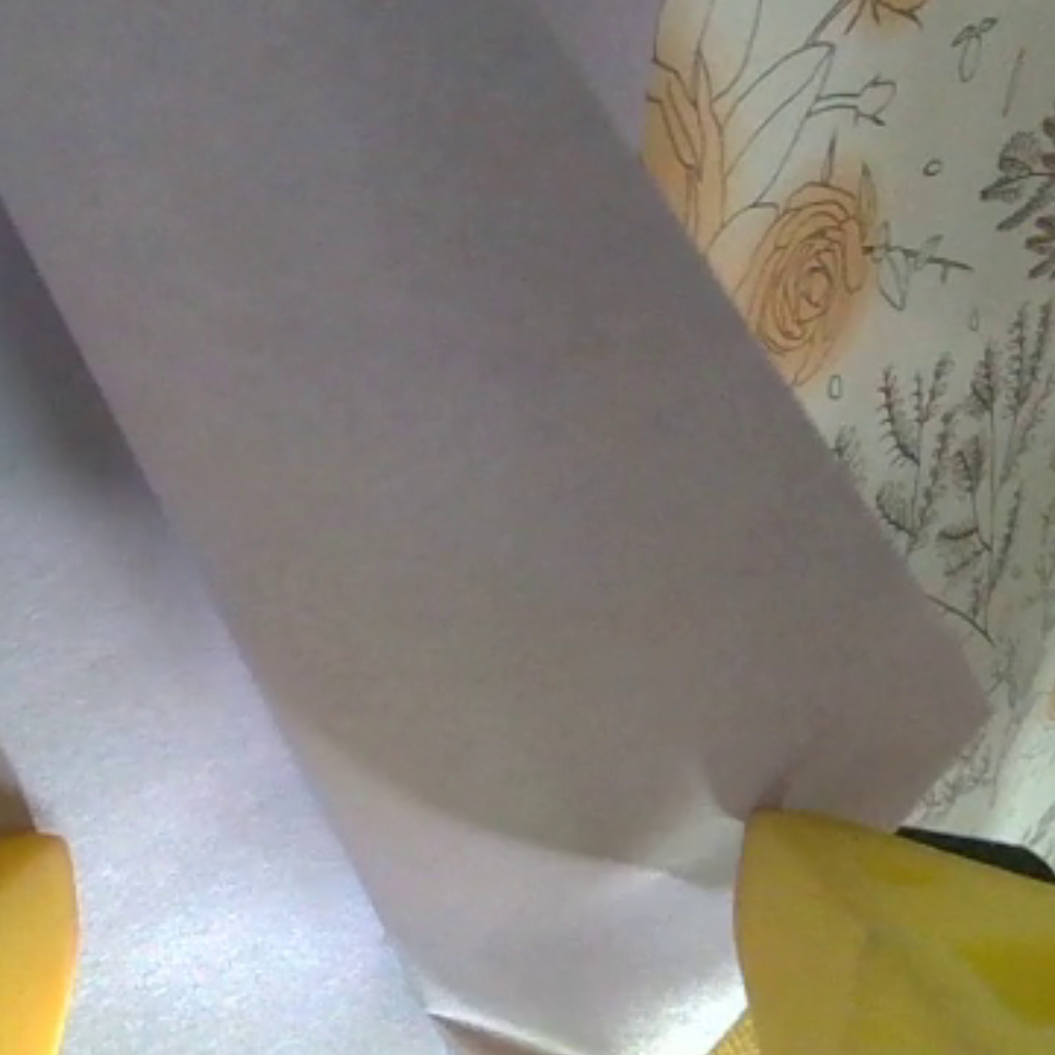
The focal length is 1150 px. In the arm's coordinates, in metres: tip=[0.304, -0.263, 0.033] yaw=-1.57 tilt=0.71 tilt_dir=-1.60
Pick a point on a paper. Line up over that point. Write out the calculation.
Paper: pixel (312, 341)
Spot straight below the gripper: (335, 819)
Gap right in the picture ≈ -0.001 m
Gap up in the picture ≈ 0.045 m
Picture right, in the arm's axes = (cos(yaw), sin(yaw)) = (cos(-1.57), sin(-1.57)) = (0.001, -1.000)
Picture up, in the arm's axes = (-sin(yaw), cos(yaw)) = (1.000, 0.001)
Move = gap right · picture right + gap up · picture up = -0.001 · (0.001, -1.000) + 0.045 · (1.000, 0.001) = (0.045, 0.001) m
Target = tip + move = (0.304, -0.263) + (0.045, 0.001) = (0.349, -0.262) m
Length of the move = √(0.045² + 0.001²) = 0.045 m
Lined up before moving (within 0.02 m)? 0.045 ≥ 0.02, so no
